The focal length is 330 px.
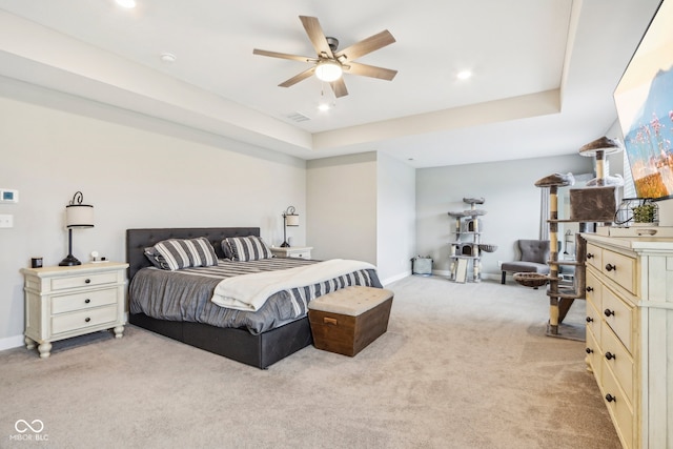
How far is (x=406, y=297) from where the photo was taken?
5.18 m

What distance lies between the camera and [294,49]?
10.2 feet

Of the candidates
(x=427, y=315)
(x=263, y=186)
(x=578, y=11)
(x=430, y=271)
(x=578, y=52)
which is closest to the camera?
(x=578, y=11)

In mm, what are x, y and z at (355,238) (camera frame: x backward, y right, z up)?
(-6141, 361, -254)

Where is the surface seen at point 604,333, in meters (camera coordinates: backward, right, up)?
(-1.95, 1.58, -0.64)

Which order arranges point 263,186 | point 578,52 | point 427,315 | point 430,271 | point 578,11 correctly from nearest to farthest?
1. point 578,11
2. point 578,52
3. point 427,315
4. point 263,186
5. point 430,271

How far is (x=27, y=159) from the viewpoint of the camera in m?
3.12

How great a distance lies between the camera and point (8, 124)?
3.01 meters

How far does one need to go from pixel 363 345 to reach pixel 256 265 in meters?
1.76

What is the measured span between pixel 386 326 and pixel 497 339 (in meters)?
1.11

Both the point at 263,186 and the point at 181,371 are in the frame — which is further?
the point at 263,186

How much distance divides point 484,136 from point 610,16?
281 centimetres

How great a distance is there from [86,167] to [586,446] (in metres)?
4.67

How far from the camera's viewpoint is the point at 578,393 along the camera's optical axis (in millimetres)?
2230

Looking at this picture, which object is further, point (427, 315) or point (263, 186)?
point (263, 186)

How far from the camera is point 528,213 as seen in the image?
255 inches

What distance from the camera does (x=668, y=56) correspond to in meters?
1.61

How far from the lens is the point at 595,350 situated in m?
2.23

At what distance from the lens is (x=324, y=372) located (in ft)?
8.32

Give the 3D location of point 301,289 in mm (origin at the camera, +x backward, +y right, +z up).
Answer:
(-2980, -317, -587)

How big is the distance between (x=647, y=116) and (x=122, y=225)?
15.4ft

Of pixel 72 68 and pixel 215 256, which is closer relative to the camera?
pixel 72 68

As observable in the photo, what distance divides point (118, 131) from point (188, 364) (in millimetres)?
2754
